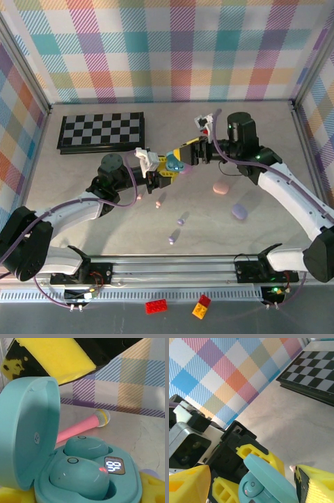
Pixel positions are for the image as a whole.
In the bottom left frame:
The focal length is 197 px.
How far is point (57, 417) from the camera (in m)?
0.100
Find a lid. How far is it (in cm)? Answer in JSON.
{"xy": [17, 416], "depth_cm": 5.3}
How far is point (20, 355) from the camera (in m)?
0.103
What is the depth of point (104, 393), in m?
0.736
